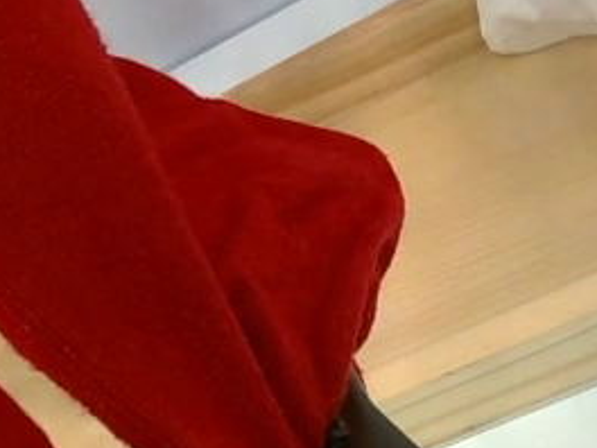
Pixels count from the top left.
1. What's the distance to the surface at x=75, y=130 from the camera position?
7.7 centimetres.
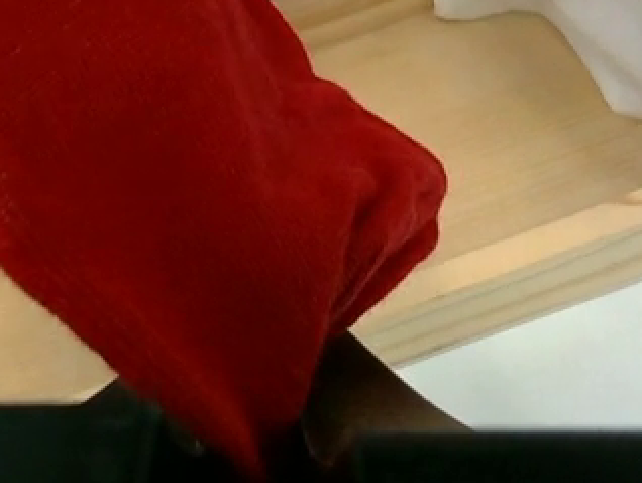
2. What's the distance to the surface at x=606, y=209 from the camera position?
34.9 centimetres.
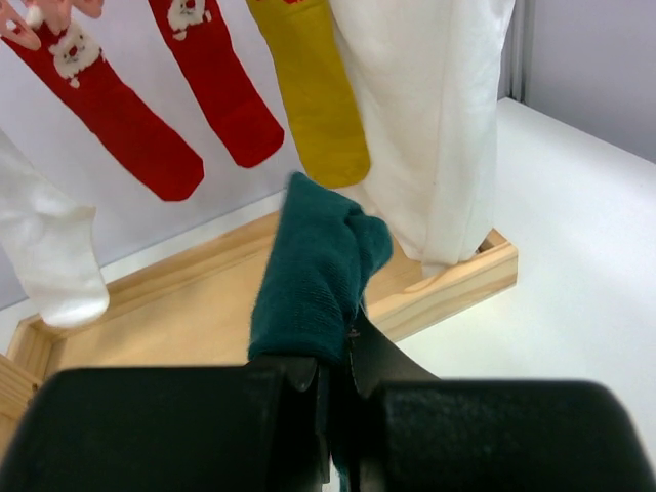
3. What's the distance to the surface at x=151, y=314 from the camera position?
53.1 centimetres.
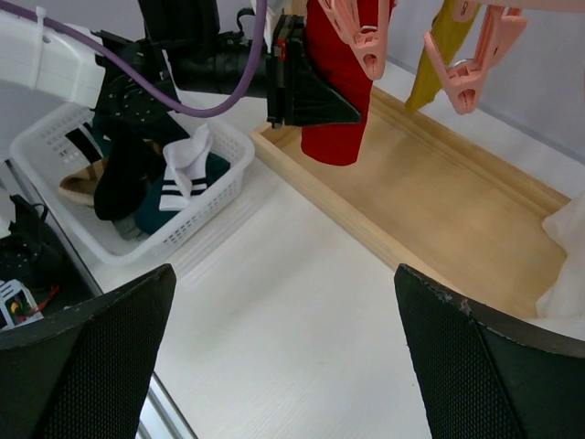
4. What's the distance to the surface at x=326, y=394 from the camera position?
44.4 centimetres.
